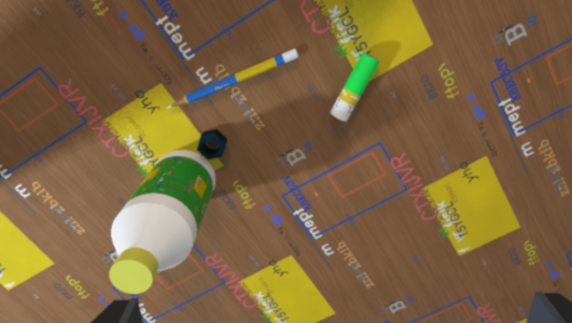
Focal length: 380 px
Tell me which of the battery @ (354, 86) and point (228, 193) sits nearer to the lens. Tell me briefly.
The battery @ (354, 86).
In the actual world, the battery @ (354, 86) is how far from the bottle @ (161, 220)? Tell me briefly.
approx 7.9 in
What's the distance to the bottle @ (161, 220) from the camera position? Tell me briefly.
It's roughly 11.8 in from the lens.
From the camera, how far is the pencil @ (237, 78)? Tell me briefly.
Close to 13.9 in.
Report the depth value at the nut @ (209, 151). Tell me briefly.
Somewhere near 15.3 in.
For the log: distance between the pencil @ (237, 78) and point (134, 95)? Tell me briefly.
~4.1 in
Estimate the distance from the camera to point (554, 291). Tell me briefly.
18.6 in, roughly.
